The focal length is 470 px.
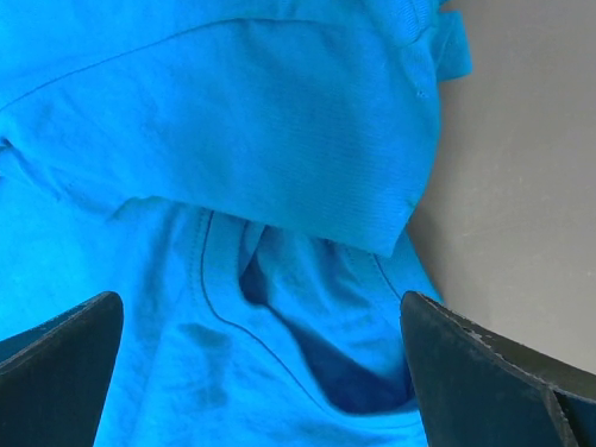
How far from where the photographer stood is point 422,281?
0.169 m

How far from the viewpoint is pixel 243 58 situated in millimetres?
148

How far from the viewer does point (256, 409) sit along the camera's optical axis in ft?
0.691

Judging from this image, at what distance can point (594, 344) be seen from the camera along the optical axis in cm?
18.1

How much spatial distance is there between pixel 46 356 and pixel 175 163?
82 mm

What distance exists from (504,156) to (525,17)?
1.74 inches

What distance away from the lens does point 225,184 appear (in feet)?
0.512

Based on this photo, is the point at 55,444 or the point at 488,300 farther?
the point at 488,300

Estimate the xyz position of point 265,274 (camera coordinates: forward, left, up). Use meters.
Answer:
(0.185, 0.013, -0.020)

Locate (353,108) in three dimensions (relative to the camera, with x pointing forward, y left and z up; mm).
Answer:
(145, -17, 35)

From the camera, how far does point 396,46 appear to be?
13.6 cm

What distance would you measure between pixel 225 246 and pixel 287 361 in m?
0.059

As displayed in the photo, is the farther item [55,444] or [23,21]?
[23,21]

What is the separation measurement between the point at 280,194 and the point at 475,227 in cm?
7.5

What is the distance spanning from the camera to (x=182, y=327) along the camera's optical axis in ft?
0.601

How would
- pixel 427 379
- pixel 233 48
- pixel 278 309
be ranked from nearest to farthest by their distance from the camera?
pixel 427 379 → pixel 233 48 → pixel 278 309

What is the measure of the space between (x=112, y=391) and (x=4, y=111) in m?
0.140

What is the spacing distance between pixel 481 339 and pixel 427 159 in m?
0.061

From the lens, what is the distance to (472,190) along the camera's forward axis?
6.74 inches

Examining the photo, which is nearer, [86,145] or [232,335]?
[86,145]

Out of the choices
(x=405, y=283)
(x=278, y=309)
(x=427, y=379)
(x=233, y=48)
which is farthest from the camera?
(x=278, y=309)

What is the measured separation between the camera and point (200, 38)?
151mm

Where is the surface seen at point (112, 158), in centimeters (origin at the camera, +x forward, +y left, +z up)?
(16.4, 6.6, 2.3)
